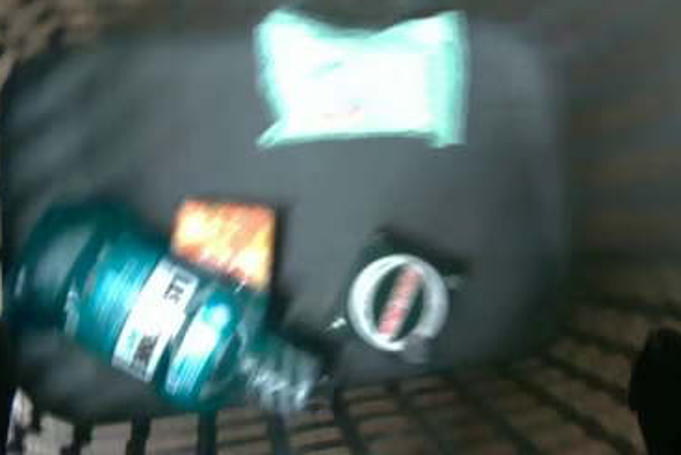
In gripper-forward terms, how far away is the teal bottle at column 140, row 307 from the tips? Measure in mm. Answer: Roughly 178 mm
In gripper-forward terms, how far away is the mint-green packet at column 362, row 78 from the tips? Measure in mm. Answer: Roughly 296 mm
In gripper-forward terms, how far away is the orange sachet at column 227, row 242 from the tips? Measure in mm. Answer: Roughly 217 mm
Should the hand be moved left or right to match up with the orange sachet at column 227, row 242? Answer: Left
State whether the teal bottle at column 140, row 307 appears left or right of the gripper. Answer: Left
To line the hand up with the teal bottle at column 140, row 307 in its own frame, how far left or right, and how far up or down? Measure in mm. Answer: 105 mm to the left, then 142 mm down
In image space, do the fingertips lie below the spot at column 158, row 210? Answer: Yes
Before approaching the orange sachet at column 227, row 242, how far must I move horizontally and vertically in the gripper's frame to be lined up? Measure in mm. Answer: 64 mm to the left, then 127 mm down
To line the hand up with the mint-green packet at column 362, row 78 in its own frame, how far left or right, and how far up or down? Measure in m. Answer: 0.015 m to the right, then 0.056 m down
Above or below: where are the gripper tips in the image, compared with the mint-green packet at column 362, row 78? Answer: Below
